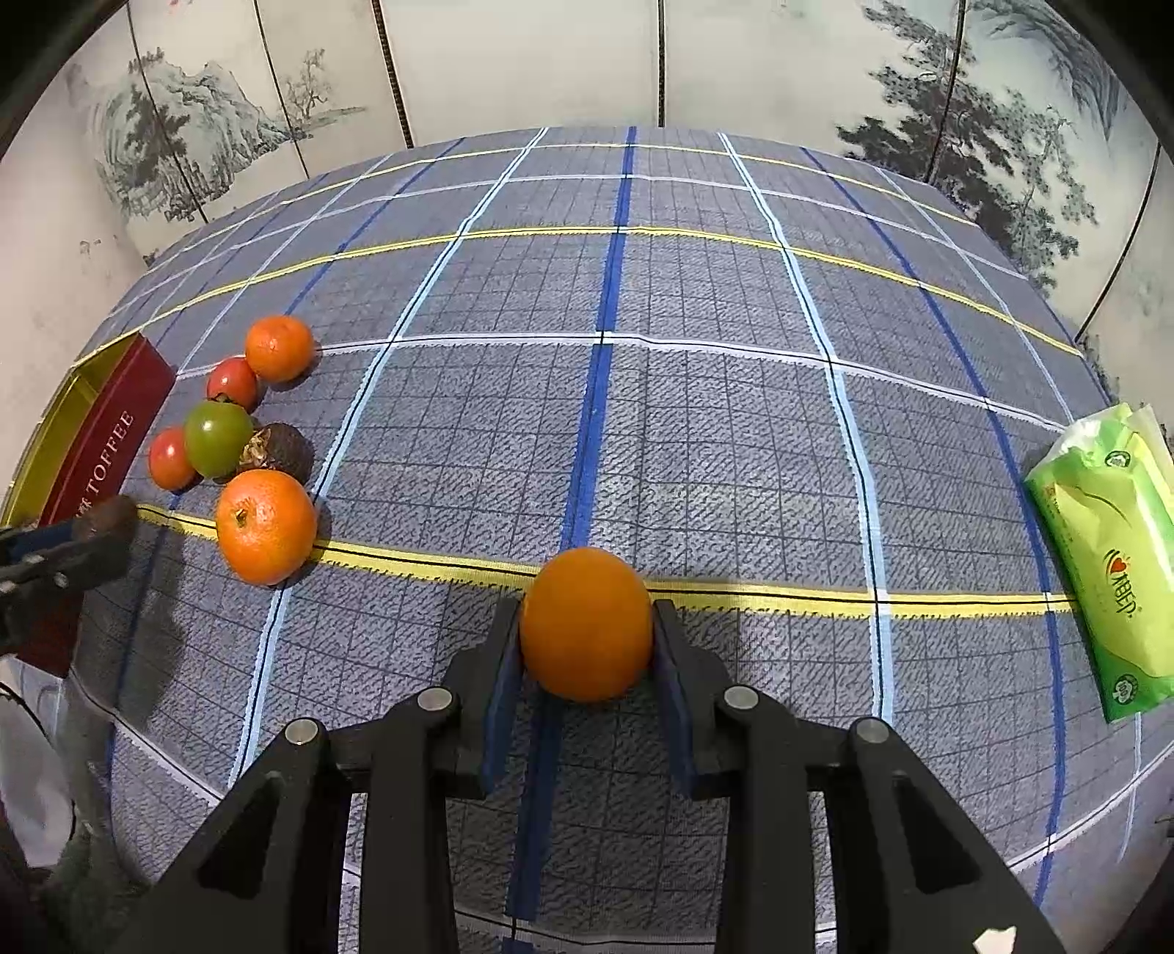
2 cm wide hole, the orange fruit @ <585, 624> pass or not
No.
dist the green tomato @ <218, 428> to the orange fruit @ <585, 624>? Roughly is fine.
I get 18 cm.
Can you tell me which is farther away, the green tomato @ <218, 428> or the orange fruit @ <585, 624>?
the green tomato
